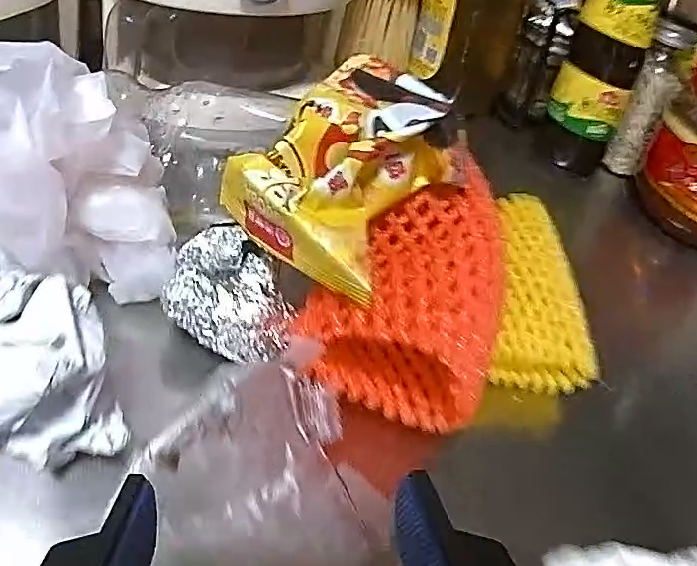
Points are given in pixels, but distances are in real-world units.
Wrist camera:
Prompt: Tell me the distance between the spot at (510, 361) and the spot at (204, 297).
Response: 0.112 m

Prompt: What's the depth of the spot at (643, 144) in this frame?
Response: 0.385 m

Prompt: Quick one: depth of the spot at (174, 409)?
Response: 0.194 m

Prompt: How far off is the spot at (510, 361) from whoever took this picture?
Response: 0.220 m

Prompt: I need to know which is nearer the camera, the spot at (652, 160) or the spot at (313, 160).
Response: The spot at (313, 160)

